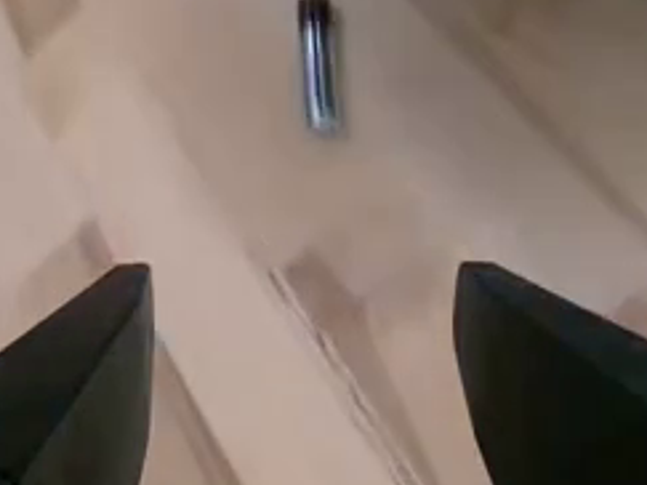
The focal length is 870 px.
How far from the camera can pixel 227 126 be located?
272 millimetres

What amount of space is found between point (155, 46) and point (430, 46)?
0.094 m

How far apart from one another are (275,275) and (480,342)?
161 millimetres

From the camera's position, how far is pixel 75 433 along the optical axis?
69 mm

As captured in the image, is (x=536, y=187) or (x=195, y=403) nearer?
(x=536, y=187)

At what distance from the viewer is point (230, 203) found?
0.267 m

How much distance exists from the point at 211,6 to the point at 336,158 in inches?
2.81

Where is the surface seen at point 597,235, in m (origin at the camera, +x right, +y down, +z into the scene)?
(0.069, -0.002, 0.230)

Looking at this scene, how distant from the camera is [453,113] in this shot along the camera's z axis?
9.73 inches

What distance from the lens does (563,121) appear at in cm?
23.7

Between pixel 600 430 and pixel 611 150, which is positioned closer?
pixel 600 430

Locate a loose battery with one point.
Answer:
(318, 62)

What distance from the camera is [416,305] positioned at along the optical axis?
0.243 metres

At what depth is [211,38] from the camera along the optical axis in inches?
10.98

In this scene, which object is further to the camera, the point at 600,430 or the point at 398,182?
the point at 398,182

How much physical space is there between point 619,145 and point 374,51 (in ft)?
0.242

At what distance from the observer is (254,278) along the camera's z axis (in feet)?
0.854

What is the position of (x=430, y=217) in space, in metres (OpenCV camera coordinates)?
(0.029, -0.008, 0.245)
